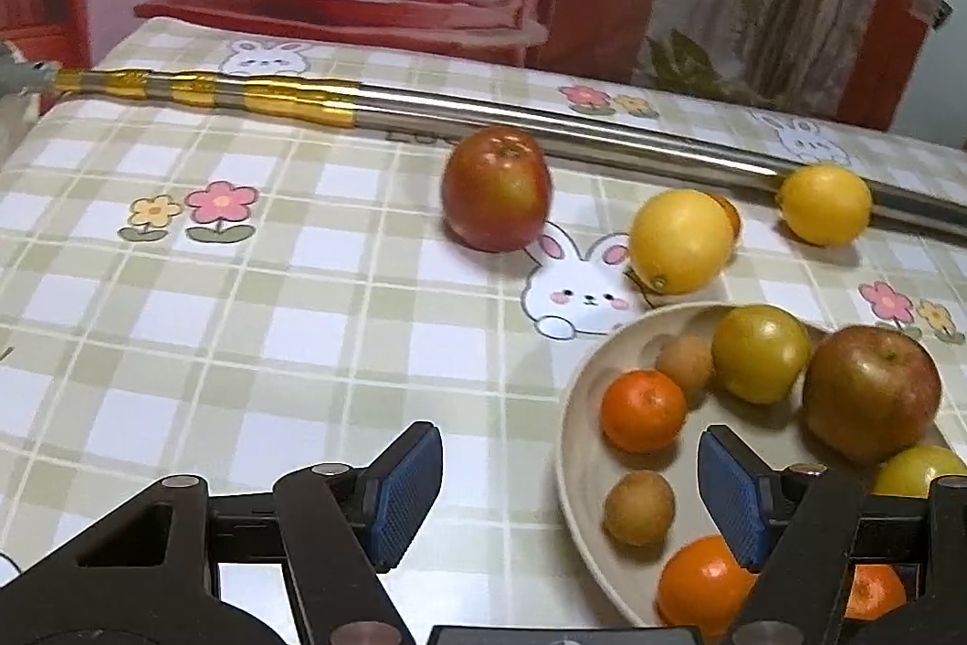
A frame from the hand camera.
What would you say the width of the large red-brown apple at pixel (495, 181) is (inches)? 2.2 in wide.
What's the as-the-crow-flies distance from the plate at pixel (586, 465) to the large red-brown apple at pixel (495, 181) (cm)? It's about 14.7 cm.
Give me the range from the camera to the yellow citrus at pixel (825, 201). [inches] 16.4 in, roughly.
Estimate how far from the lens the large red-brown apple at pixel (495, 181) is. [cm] Depth: 33.5 cm.
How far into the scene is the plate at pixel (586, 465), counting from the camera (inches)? I'd say 10.5 in.
